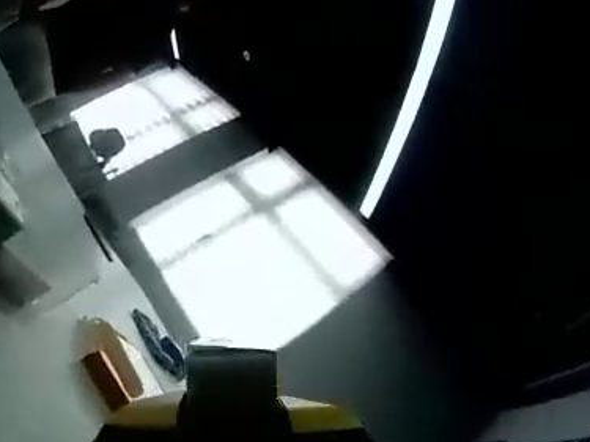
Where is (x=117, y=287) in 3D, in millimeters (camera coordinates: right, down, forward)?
(-536, 199, 894)

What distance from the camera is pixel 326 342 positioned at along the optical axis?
98.55 inches

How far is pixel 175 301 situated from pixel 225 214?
3.202 feet

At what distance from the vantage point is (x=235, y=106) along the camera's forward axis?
4.04 metres

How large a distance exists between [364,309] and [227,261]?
1.25 meters

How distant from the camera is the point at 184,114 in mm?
3886

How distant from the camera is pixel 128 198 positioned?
9.989ft

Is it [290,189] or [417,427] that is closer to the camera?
[417,427]

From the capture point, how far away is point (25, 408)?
0.13 metres

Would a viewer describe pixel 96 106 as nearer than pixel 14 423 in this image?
No

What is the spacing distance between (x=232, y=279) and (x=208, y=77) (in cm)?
309.5

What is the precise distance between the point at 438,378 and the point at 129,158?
149.86 inches

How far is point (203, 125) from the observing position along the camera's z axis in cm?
377.2

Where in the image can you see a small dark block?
[232,376]

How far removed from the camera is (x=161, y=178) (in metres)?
3.24

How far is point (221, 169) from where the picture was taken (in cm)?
338.1

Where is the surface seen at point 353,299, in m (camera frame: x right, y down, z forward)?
(0.504, 0.655, 2.742)

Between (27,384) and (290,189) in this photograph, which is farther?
(290,189)
